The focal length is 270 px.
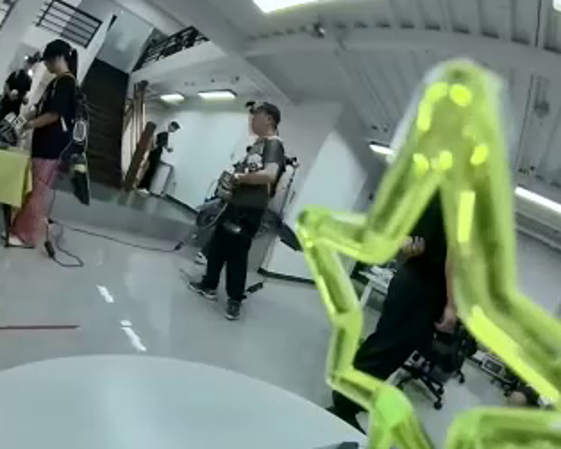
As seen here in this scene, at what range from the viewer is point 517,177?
302.8cm

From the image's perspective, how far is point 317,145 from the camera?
424.2cm

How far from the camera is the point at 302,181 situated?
4.234 meters

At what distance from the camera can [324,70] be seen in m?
3.774
